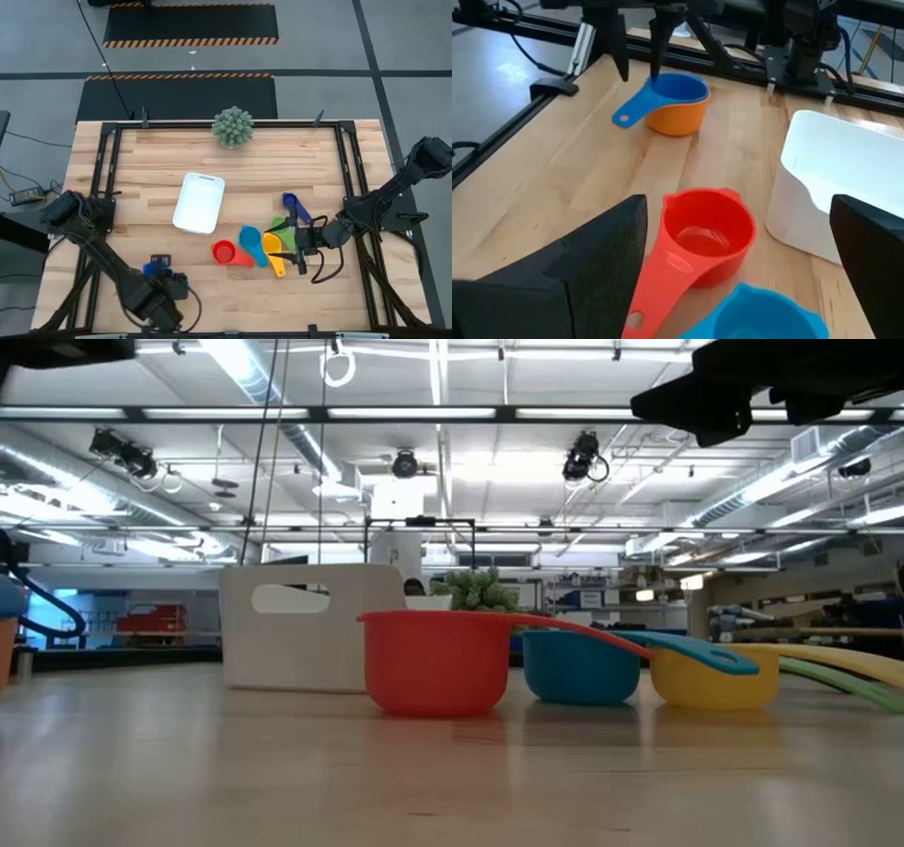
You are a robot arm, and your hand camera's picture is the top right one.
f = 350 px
How far in the gripper's pointing direction does the orange cup at x=674, y=118 lie beyond the fingertips (cm)? No need to be exact. Digits only.
32
Is the gripper's aim off the orange cup at x=674, y=118 by no more than 5 cm? (yes/no)
No.
